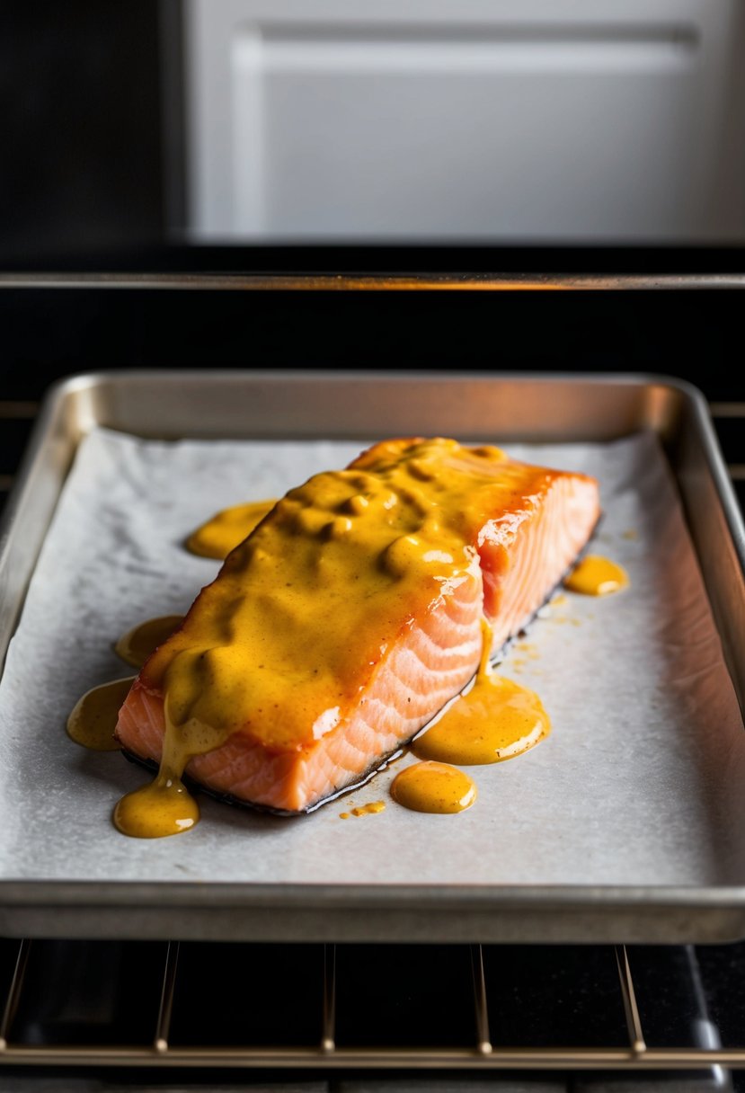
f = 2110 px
[request] need width of the salmon fillet near column 355, row 618
Give it in cm. Number only.
[reply] 6.9
[request] What's the distance from my viewpoint to the salmon fillet near column 355, row 618? Give it in cm. Number only.
[reply] 55.3
